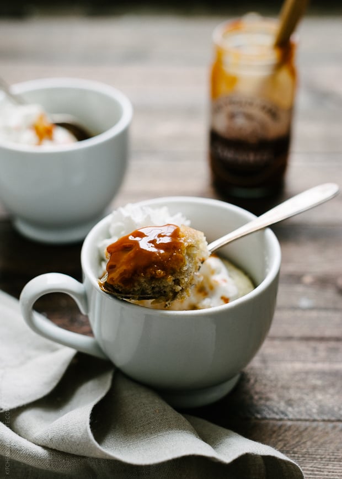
distance camera to the mug rim seen at (190,313): 43.9 cm
the surface at (209,223)–the jar of caramel sauce seen at (250,108) distance: 13.2 cm
more remote of the white mug seen at (163,333) and the jar of caramel sauce seen at (250,108): the jar of caramel sauce
extra depth of the surface at (70,186) over the surface at (210,379): 12.6 cm
the jar label seen at (249,141) depth: 63.4 cm
